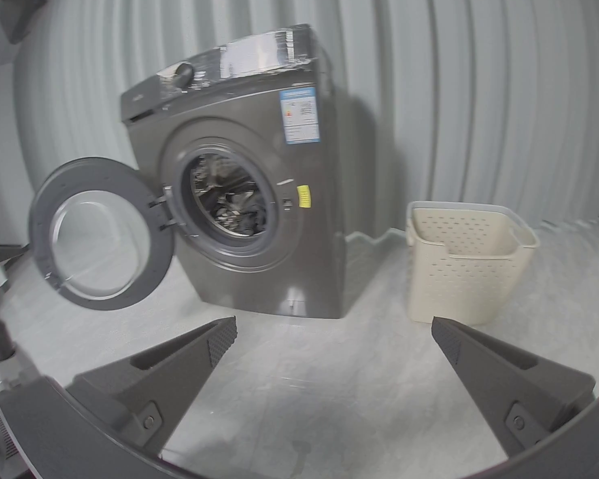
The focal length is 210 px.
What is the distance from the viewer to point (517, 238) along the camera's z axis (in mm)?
450

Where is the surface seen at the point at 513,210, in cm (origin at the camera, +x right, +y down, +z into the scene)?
(116.6, -12.3, 79.4)

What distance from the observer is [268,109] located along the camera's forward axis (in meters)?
0.38

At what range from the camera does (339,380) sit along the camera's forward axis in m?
0.55

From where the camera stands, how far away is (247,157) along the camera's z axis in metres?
0.46

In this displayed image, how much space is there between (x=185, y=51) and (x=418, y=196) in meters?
1.40

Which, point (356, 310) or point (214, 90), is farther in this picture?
point (356, 310)

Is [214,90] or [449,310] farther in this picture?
[449,310]

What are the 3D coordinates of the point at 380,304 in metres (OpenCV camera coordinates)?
(0.297, 0.250, 0.748)

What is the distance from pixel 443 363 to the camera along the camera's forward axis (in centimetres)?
49.9

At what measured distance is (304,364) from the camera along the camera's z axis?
2.024 feet

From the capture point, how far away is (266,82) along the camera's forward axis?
347mm

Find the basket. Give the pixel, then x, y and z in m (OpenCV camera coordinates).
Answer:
(468, 260), at (0.430, 0.067, 0.442)

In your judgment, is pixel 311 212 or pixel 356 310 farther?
pixel 356 310

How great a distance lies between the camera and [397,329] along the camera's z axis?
0.65m

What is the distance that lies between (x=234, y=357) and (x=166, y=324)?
1.258ft

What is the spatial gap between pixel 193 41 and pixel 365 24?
0.78m

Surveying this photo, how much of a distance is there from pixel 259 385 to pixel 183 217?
1.829 ft
